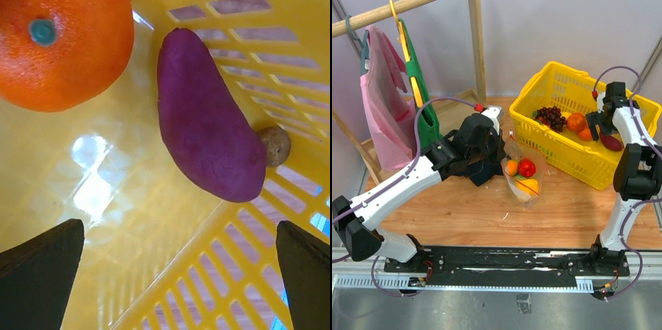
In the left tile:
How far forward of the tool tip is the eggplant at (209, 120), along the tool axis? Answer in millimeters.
62
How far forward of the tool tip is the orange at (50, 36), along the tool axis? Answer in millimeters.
47
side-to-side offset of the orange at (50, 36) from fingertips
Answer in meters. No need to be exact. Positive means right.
-0.05
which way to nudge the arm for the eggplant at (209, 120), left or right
right
